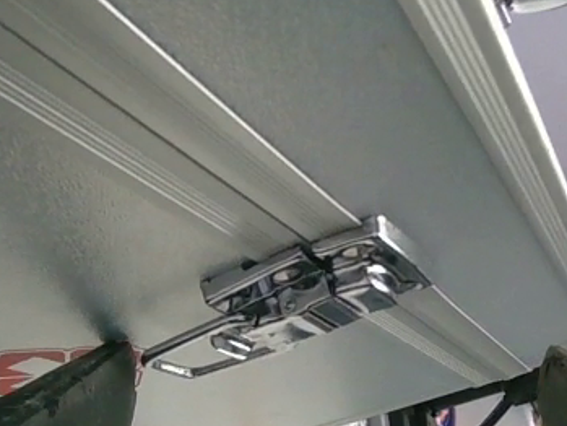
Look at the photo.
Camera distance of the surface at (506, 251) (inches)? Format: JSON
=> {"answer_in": 5.5}
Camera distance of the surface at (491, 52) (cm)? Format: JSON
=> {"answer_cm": 8.8}
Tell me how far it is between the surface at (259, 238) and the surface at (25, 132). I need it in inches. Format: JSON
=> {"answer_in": 1.8}
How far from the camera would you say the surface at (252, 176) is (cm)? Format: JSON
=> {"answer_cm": 10.3}
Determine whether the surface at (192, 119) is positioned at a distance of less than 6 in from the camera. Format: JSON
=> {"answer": true}
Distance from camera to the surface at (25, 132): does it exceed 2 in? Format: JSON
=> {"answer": true}
